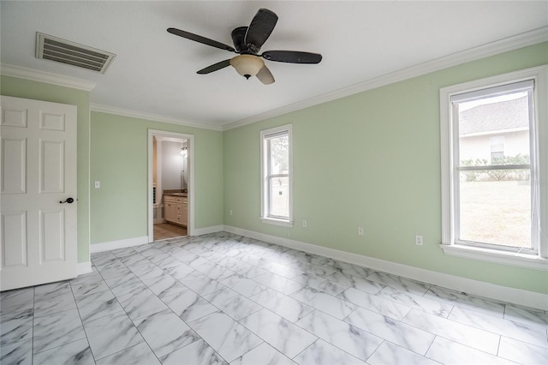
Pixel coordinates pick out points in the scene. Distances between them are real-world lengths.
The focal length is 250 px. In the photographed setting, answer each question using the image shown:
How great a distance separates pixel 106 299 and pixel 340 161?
10.8ft

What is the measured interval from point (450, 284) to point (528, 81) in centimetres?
213

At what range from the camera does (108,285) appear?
2.87 m

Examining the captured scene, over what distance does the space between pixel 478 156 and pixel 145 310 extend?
3.68 m

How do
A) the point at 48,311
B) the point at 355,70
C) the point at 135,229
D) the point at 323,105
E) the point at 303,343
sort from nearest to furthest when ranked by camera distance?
the point at 303,343 < the point at 48,311 < the point at 355,70 < the point at 323,105 < the point at 135,229

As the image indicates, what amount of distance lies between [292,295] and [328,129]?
2.45 metres

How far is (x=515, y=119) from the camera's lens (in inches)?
96.3

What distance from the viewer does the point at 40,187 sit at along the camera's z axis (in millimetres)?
2869

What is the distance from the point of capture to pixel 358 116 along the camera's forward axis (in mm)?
3490

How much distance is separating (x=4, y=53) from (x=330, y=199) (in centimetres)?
414

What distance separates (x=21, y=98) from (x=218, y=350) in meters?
3.47

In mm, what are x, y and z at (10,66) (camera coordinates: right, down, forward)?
(-2930, -1291, 2768)

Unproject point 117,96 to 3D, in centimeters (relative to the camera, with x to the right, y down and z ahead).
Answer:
(-238, -131, 379)

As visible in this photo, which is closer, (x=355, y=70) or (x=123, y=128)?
(x=355, y=70)

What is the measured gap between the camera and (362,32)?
222 centimetres

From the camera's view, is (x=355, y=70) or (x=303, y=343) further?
(x=355, y=70)

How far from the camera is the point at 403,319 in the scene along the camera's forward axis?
2.14 metres

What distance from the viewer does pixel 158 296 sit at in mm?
2578

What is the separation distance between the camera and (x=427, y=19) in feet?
6.76

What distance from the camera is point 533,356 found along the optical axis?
1.69 metres

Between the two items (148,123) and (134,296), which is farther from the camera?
(148,123)

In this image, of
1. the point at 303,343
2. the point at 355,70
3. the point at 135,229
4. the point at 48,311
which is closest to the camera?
the point at 303,343

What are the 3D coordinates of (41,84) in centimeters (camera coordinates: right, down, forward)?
(-281, -119, 301)
